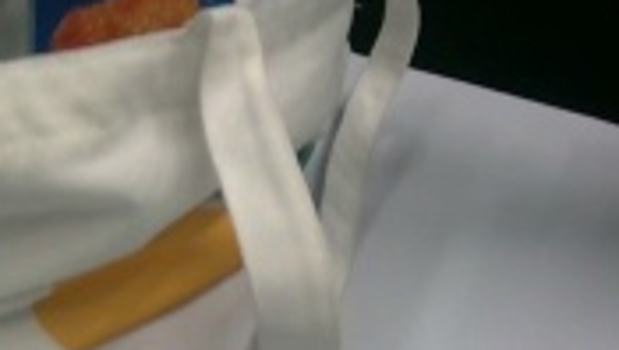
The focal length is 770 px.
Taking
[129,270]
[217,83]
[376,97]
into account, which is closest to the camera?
[217,83]

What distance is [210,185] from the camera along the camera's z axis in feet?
0.85

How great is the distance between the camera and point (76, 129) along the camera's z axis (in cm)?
22.0

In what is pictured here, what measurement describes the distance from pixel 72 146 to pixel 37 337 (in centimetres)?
8.0

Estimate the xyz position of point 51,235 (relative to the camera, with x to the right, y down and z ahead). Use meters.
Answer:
(-0.080, 0.019, 0.229)

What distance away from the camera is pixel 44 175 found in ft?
0.70

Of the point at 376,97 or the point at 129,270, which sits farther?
the point at 376,97

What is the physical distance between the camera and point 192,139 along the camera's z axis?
249 millimetres

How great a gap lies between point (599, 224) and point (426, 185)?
0.09m

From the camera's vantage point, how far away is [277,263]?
212 mm

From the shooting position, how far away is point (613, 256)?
0.40m

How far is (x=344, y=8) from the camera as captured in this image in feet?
1.20

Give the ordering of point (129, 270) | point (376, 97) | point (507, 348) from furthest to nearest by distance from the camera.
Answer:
point (376, 97) → point (507, 348) → point (129, 270)

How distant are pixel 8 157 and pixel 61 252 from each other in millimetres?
40

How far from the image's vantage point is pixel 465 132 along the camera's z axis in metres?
0.48

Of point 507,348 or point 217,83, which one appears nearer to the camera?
point 217,83

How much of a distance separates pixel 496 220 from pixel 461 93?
141 mm

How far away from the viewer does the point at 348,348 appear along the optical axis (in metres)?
0.31

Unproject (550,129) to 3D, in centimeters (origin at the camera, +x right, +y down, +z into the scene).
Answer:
(14.5, -2.8, 50.3)

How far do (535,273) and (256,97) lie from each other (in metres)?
0.19

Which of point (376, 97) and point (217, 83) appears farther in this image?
point (376, 97)

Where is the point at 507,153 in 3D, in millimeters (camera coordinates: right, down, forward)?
(112, -12, 467)

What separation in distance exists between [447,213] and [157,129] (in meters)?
0.20
